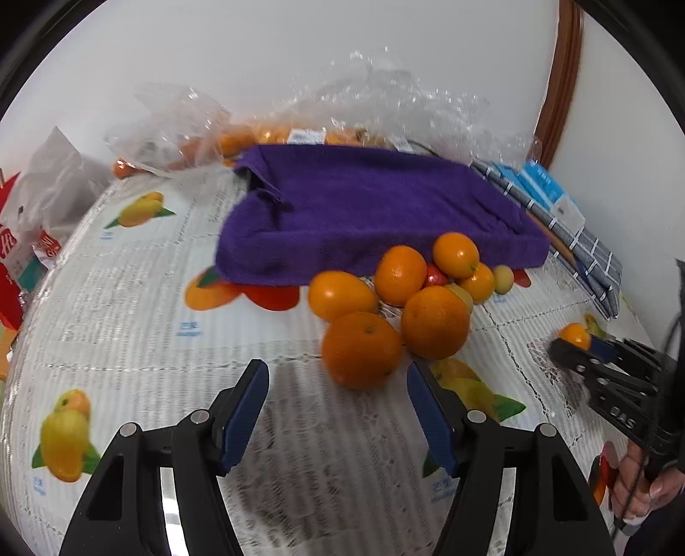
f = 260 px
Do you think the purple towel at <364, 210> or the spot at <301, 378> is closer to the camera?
The spot at <301, 378>.
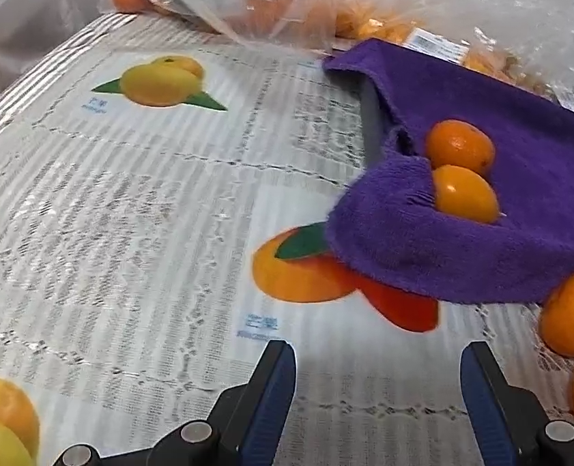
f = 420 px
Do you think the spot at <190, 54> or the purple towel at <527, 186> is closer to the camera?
The purple towel at <527, 186>.
